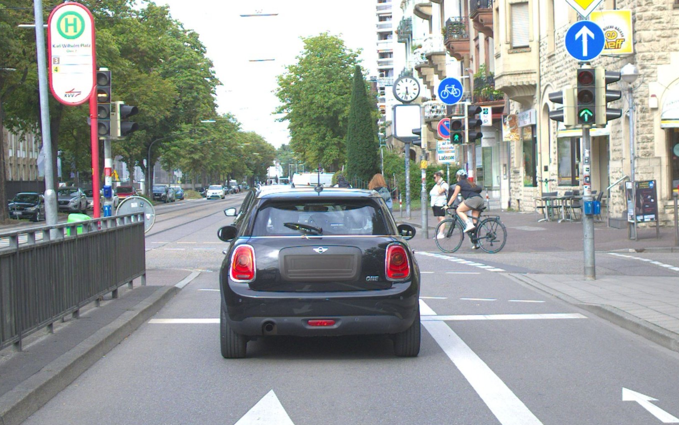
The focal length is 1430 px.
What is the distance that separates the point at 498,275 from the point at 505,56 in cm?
3839

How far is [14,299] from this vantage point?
10.9 m

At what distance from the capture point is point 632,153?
35.7 m

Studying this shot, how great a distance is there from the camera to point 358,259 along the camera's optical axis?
11.3 metres

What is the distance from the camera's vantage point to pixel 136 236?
17.8 metres

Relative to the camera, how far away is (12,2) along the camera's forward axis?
5790cm

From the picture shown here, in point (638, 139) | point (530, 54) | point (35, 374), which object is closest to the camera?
point (35, 374)

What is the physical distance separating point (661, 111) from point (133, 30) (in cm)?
4854

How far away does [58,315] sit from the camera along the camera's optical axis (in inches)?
499

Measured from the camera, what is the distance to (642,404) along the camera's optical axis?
9.66m

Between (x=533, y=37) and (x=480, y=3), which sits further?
(x=480, y=3)

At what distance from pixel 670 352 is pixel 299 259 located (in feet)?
11.5

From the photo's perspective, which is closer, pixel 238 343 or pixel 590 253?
pixel 238 343

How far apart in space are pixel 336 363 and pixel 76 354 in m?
2.08

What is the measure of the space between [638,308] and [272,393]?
6.45 meters

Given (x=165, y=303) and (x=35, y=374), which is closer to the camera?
(x=35, y=374)

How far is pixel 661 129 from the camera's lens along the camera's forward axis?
33.2 m

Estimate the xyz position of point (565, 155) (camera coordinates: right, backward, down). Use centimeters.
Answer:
(712, -4504, -179)

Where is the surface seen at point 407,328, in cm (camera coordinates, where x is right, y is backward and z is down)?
(54, -1132, 91)

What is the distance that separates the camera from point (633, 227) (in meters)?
33.2

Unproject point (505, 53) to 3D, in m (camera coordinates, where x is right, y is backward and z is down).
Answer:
(6.91, -59.57, -6.61)

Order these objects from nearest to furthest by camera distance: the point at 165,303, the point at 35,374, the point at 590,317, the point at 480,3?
the point at 35,374, the point at 590,317, the point at 165,303, the point at 480,3

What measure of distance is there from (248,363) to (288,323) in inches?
23.7
